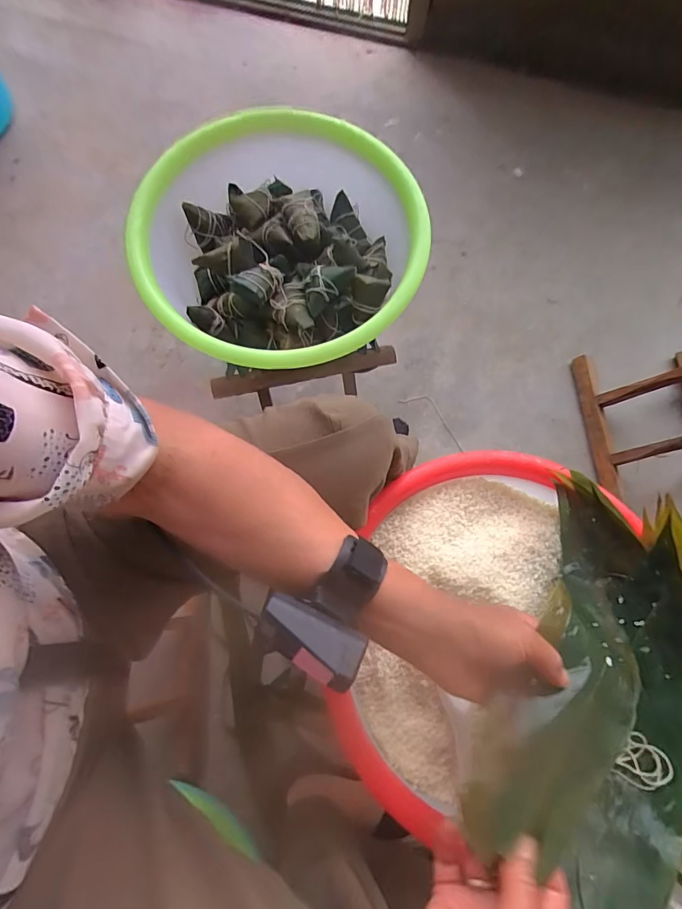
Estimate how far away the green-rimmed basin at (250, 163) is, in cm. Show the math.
Edges: (125, 238), (432, 238)
Actual size ≈ 41.0 cm
Apparent size = 432 - 125 = 307 px
Focal length ≈ 430 px
Depth = focal length * actual size / apparent size = 430 * 41.0 / 307 = 57.4 cm
